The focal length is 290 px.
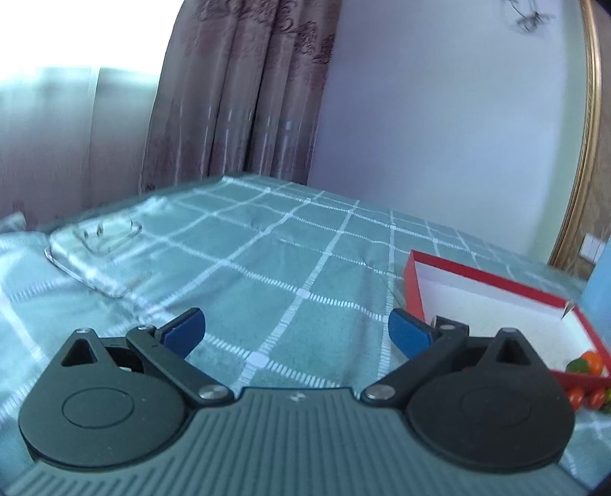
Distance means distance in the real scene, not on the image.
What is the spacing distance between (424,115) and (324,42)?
591 millimetres

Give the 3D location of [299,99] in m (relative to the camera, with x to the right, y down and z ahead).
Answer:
(0.008, -0.635, 1.159)

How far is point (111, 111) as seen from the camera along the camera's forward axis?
62.9cm

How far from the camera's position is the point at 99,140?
0.629m

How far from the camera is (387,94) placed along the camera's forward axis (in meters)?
1.076

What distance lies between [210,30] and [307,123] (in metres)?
0.676

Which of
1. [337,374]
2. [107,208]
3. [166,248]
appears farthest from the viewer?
[107,208]

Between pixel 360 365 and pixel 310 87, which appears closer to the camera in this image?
pixel 360 365

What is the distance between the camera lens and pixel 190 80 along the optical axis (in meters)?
0.738

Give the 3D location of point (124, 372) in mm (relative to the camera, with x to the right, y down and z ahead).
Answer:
(-47, 35, 60)

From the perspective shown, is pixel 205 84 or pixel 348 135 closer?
pixel 205 84

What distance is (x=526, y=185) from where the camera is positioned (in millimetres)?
845

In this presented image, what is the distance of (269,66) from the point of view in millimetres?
889

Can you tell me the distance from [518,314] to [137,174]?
0.997m

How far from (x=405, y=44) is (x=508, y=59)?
46.7 cm

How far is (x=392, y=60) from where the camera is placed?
1.017m

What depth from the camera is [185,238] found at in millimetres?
318
